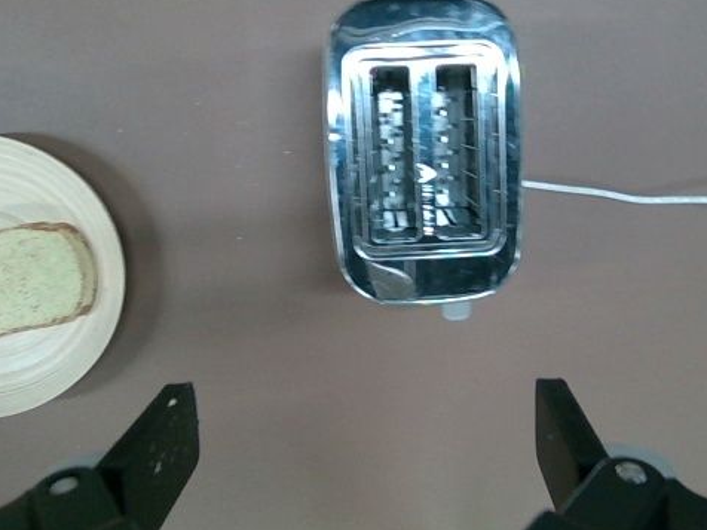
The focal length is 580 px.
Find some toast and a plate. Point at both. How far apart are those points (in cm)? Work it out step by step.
Toast: pixel (15, 282), depth ≈ 60.8 cm
Plate: pixel (43, 181), depth ≈ 59.3 cm
Gap in the image plane ≈ 11.5 cm
Depth gap = 60.8 - 59.3 = 1.5 cm
Total distance = √(gap in the image plane² + depth gap²) = √(11.5² + 1.5²) = 11.6 cm
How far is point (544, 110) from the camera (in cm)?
63.1
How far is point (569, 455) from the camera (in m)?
0.117
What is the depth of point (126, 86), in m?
0.615
